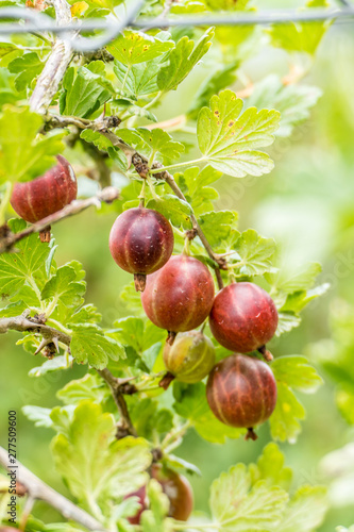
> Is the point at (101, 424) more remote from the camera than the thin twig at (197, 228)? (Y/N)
N
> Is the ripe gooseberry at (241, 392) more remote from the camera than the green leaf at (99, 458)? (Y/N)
Y
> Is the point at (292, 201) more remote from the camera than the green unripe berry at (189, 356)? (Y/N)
N
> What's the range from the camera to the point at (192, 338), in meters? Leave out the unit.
0.256
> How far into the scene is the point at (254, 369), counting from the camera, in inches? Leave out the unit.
9.9
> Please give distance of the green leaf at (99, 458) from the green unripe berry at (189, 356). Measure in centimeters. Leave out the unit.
5.6
